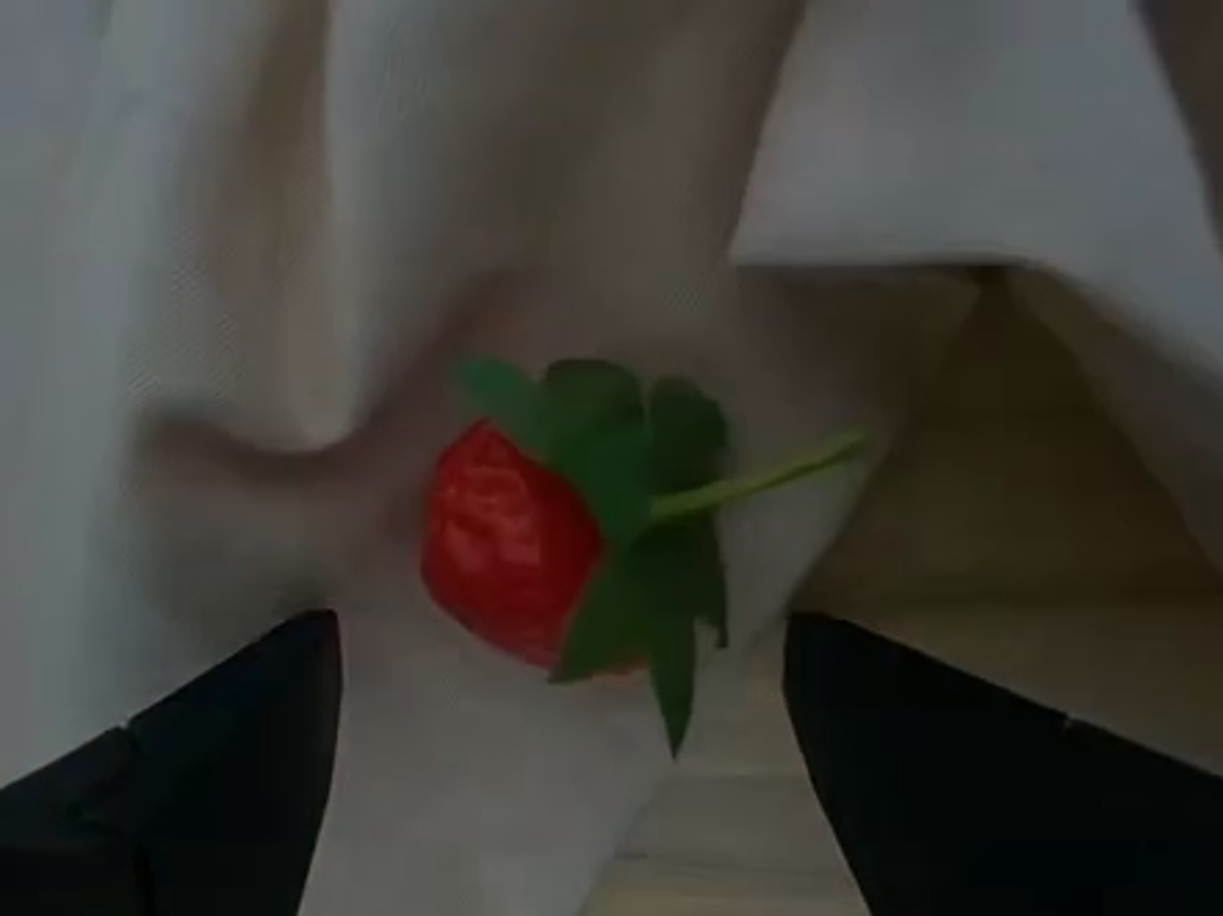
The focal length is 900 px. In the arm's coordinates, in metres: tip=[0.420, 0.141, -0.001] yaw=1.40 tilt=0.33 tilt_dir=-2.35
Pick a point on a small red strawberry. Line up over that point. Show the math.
Small red strawberry: pixel (571, 552)
Spot straight below the gripper: (570, 661)
Error right in the image ≈ 0.004 m
Error up in the image ≈ 0.019 m
Image right, in the arm's axes = (cos(yaw), sin(yaw)) = (cos(1.40), sin(1.40)) = (0.170, 0.985)
Image up, in the arm's axes = (-sin(yaw), cos(yaw)) = (-0.985, 0.170)
Move = error right × image right + error up × image up = 0.004 × (0.170, 0.985) + 0.019 × (-0.985, 0.170) = (-0.018, 0.007) m
Target = tip + move = (0.420, 0.141) + (-0.018, 0.007) = (0.402, 0.148) m
Distance to move = √((-0.018)² + 0.007²) = 0.019 m
Lined up before moving (within 0.02 m)? 0.019 < 0.02, so yes
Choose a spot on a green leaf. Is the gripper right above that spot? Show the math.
Green leaf: pixel (502, 391)
Spot straight below the gripper: (570, 661)
Error right in the image ≈ -0.004 m
Error up in the image ≈ 0.034 m
Image right, in the arm's axes = (cos(yaw), sin(yaw)) = (cos(1.40), sin(1.40)) = (0.170, 0.985)
Image up, in the arm's axes = (-sin(yaw), cos(yaw)) = (-0.985, 0.170)
Move = error right × image right + error up × image up = -0.004 × (0.170, 0.985) + 0.034 × (-0.985, 0.170) = (-0.034, 0.002) m
Target = tip + move = (0.420, 0.141) + (-0.034, 0.002) = (0.386, 0.143) m
Distance to move = √((-0.034)² + 0.002²) = 0.034 m
Lined up (within 0.02 m)? 0.034 ≥ 0.02, so no
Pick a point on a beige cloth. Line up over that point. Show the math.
Beige cloth: pixel (114, 244)
Spot straight below the gripper: (570, 661)
Error right in the image ≈ -0.040 m
Error up in the image ≈ 0.048 m
Image right, in the arm's axes = (cos(yaw), sin(yaw)) = (cos(1.40), sin(1.40)) = (0.170, 0.985)
Image up, in the arm's axes = (-sin(yaw), cos(yaw)) = (-0.985, 0.170)
Move = error right × image right + error up × image up = -0.040 × (0.170, 0.985) + 0.048 × (-0.985, 0.170) = (-0.054, -0.031) m
Target = tip + move = (0.420, 0.141) + (-0.054, -0.031) = (0.366, 0.110) m
Distance to move = √((-0.054)² + (-0.031)²) = 0.062 m
Lined up before moving (within 0.02 m)? 0.062 ≥ 0.02, so no
